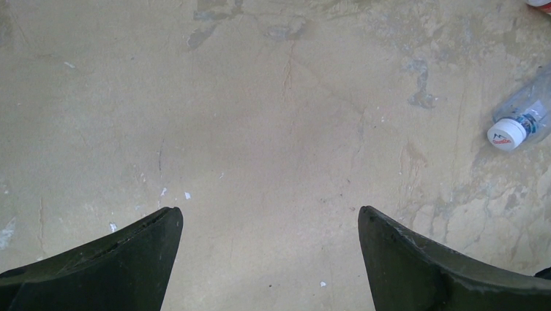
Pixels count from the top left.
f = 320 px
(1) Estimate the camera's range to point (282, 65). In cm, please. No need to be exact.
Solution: It's about 32 cm away.
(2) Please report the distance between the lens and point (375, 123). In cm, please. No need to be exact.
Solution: Estimated at 34 cm.
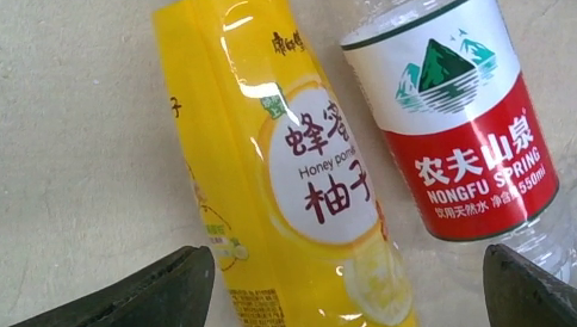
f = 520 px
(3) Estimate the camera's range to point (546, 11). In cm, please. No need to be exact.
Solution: It's about 25 cm away.
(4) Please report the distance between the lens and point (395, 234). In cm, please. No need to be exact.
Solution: Estimated at 25 cm.
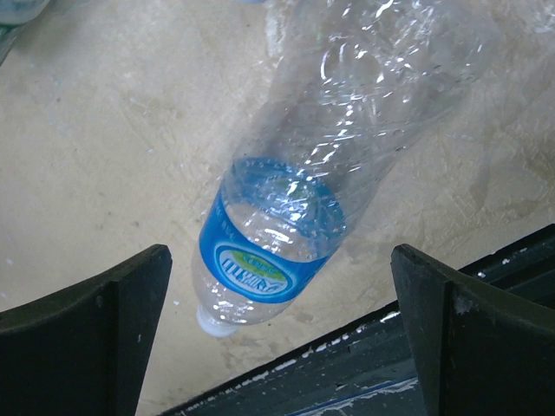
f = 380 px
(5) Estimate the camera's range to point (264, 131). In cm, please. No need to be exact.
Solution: It's about 19 cm away.
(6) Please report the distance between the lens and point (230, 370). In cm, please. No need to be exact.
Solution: Estimated at 36 cm.
